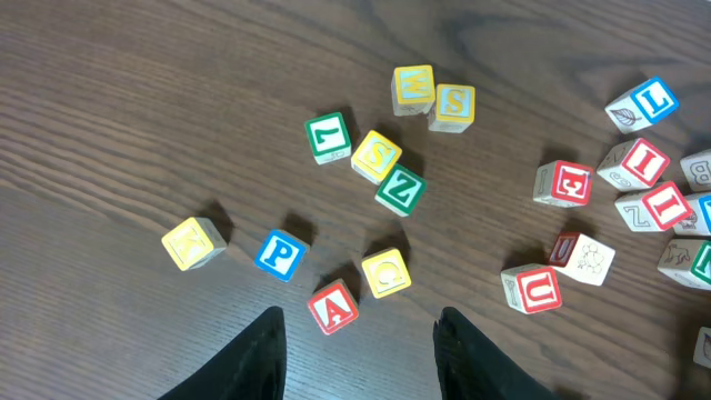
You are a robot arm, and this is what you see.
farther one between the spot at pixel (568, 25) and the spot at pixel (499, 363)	the spot at pixel (568, 25)
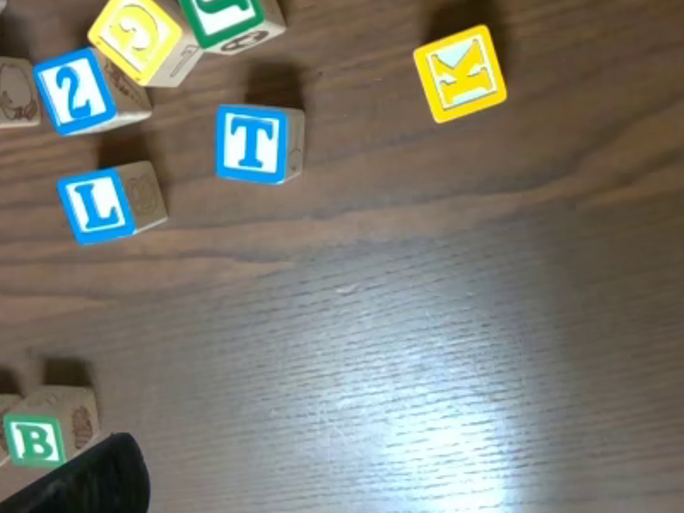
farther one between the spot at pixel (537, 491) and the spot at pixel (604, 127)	the spot at pixel (537, 491)
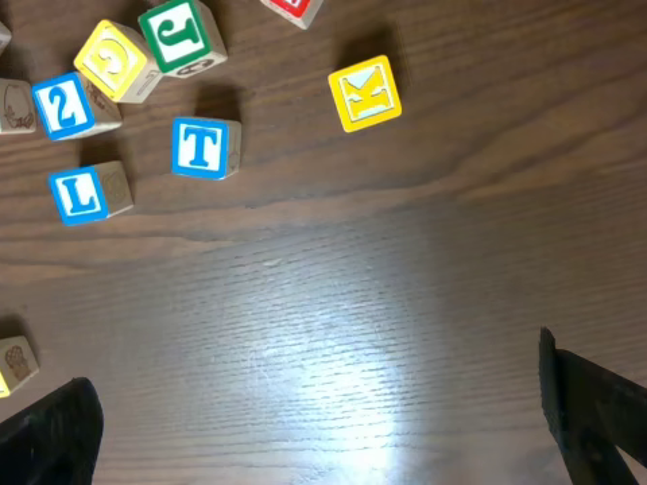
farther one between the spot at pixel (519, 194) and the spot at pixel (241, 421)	the spot at pixel (241, 421)
